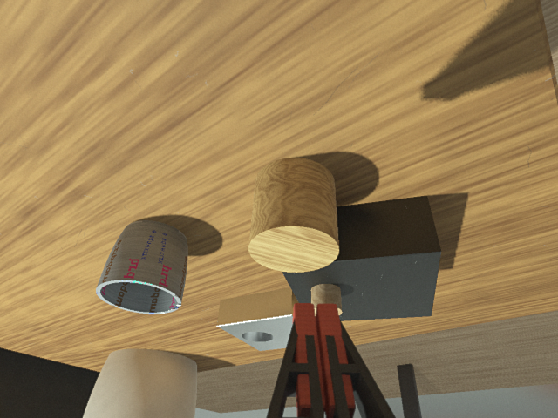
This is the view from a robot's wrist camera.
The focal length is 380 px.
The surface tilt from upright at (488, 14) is 90 deg.
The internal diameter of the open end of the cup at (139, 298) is 2.1 inches.
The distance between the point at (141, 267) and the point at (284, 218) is 4.5 inches.
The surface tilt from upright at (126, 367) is 8 deg.
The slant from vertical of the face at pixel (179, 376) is 8 deg.
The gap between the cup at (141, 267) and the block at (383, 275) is 3.0 inches.
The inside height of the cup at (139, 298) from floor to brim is 1.8 inches.
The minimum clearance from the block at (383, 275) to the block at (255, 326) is 1.0 inches.
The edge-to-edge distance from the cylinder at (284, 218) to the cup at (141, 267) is 2.9 inches.
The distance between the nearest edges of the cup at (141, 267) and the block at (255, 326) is 3.6 inches.
